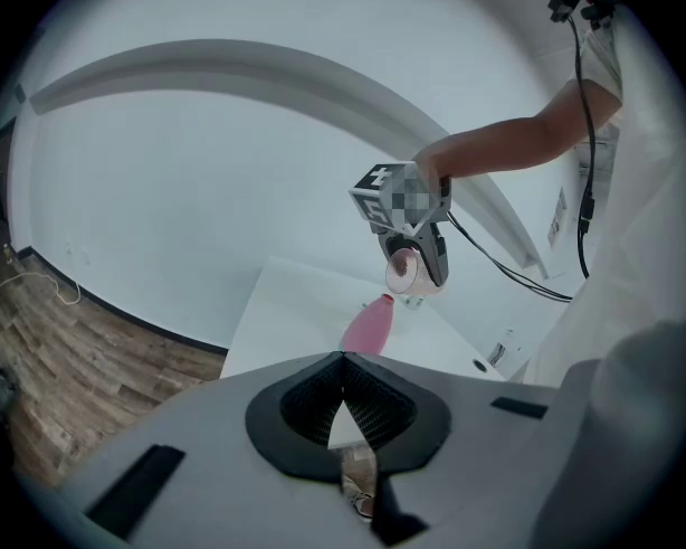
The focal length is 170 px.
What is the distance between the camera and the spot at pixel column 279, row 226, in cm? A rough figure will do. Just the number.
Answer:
65
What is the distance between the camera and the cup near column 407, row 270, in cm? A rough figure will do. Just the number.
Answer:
28
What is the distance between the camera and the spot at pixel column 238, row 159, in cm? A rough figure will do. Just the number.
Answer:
50
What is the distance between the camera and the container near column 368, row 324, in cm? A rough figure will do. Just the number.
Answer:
30
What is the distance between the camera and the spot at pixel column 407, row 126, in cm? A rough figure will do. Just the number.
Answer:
56
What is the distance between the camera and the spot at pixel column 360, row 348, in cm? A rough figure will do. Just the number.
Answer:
30
